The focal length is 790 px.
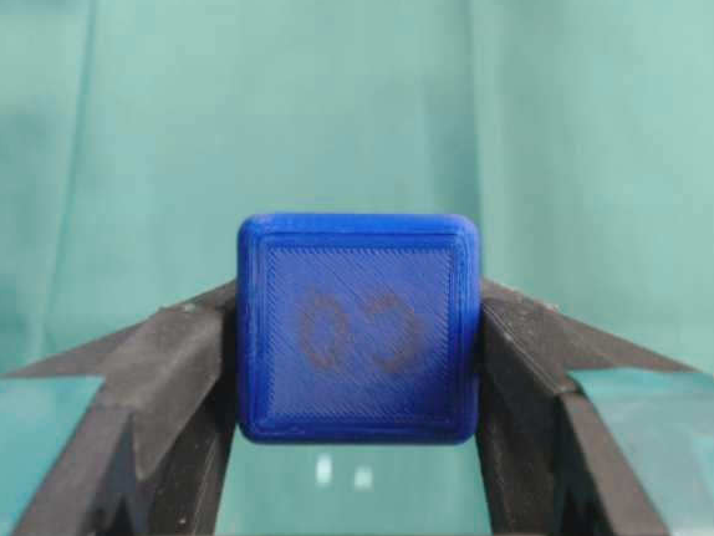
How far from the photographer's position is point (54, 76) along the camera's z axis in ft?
1.565

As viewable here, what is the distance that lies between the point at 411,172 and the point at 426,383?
337mm

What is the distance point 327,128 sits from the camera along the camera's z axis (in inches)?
18.63

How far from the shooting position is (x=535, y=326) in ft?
0.421

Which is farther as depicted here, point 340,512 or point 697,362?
point 697,362

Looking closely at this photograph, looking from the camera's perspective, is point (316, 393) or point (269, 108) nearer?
point (316, 393)

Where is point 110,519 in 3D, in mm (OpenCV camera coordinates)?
(-28, 29, 90)

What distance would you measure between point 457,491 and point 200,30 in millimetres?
314

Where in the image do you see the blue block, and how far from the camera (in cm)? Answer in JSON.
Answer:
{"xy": [357, 328], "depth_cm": 13.9}

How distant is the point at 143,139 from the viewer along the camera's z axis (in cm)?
46.6

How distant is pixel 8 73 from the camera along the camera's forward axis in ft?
1.562

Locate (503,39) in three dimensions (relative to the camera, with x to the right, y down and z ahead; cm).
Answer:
(9.2, -14.4, 49.9)

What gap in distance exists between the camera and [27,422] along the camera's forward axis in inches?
3.55

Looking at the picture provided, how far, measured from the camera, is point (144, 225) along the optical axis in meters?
0.448

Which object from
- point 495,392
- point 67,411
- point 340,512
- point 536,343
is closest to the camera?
point 67,411

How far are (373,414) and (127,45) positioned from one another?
0.410 m

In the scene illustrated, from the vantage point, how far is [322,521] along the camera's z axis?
15.54 inches

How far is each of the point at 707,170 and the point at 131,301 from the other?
1.129 ft
